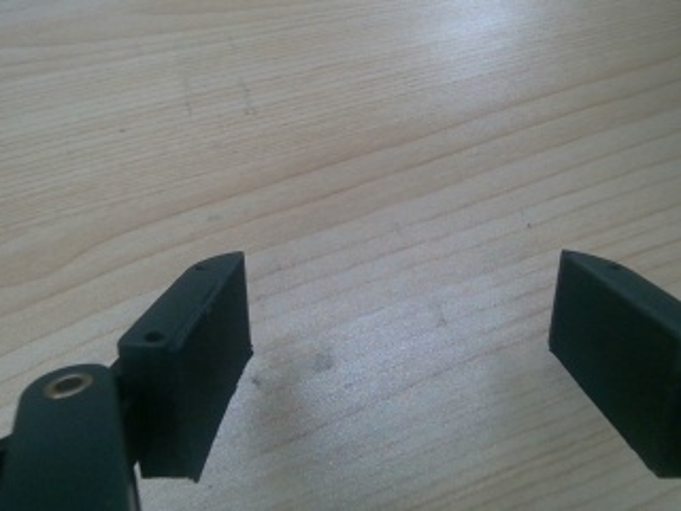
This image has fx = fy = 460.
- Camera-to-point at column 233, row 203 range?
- Approximately 15 cm
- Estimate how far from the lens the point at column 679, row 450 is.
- Approximately 7 cm
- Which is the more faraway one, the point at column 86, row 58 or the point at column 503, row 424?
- The point at column 86, row 58
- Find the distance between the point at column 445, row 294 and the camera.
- Approximately 13 cm
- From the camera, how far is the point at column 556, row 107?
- Approximately 16 cm
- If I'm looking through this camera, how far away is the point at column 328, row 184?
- Approximately 15 cm
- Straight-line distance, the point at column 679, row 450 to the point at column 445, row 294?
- Approximately 7 cm
